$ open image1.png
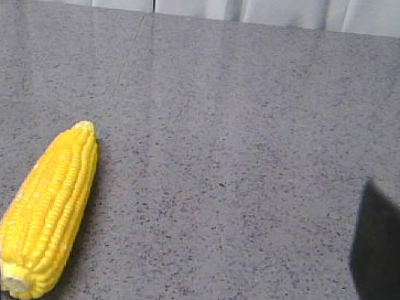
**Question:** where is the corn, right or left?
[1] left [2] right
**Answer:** [1] left

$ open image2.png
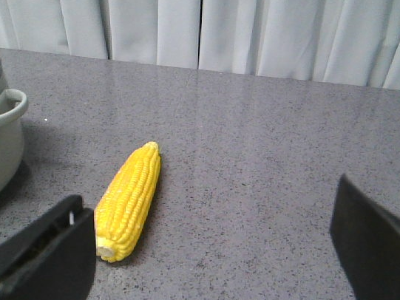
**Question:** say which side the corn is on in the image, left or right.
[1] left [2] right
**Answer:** [1] left

